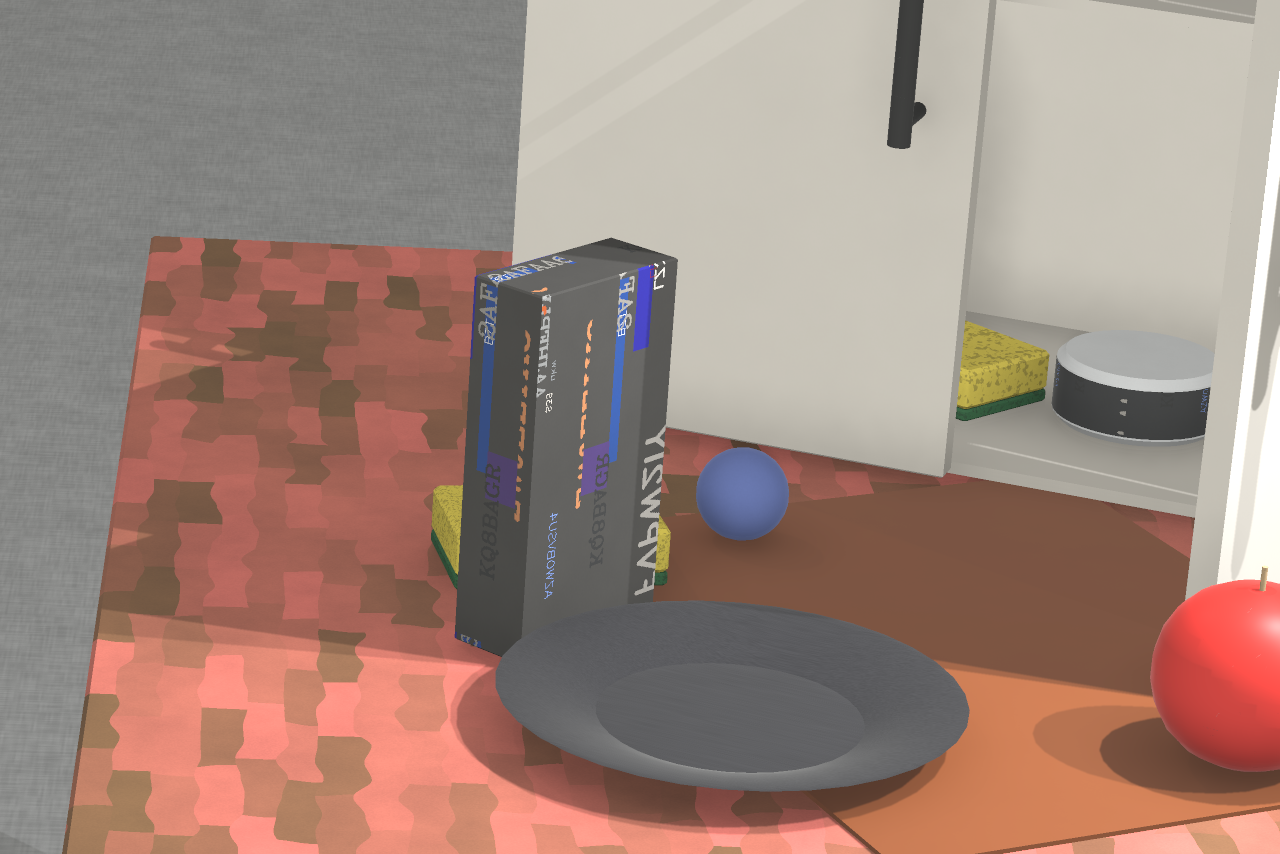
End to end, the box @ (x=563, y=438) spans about 16 cm.
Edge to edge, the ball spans 4 cm.
